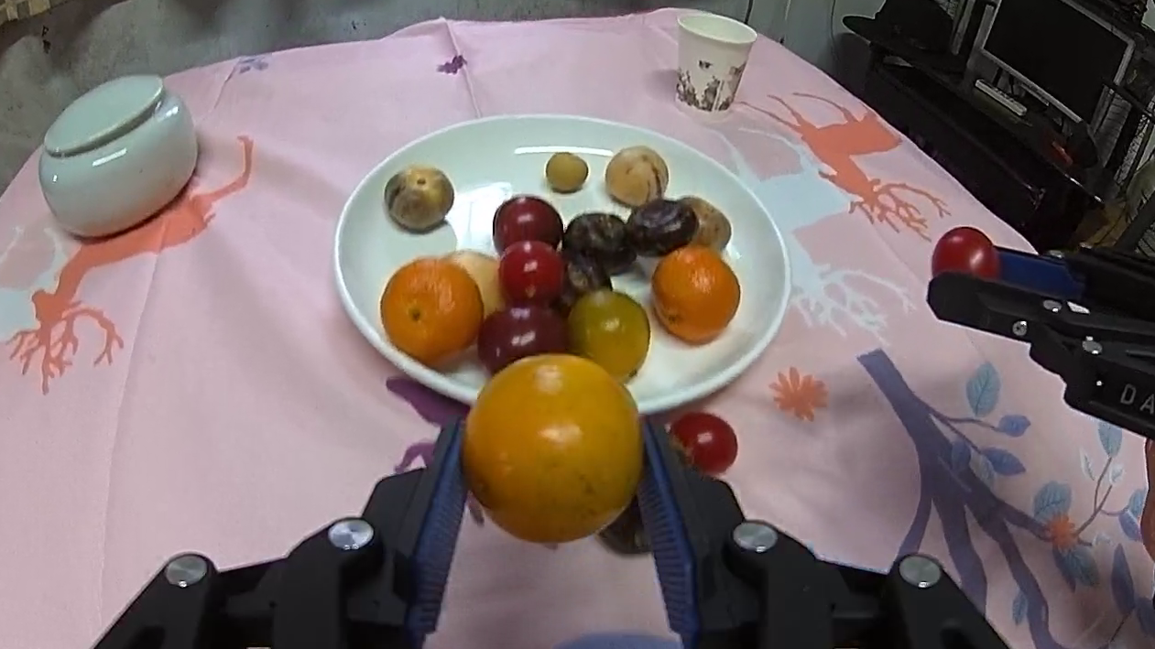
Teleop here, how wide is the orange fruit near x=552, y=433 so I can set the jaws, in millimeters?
34

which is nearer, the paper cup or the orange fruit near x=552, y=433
orange fruit

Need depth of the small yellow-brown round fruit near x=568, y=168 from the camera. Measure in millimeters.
368

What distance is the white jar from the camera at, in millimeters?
297

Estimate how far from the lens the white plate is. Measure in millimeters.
383

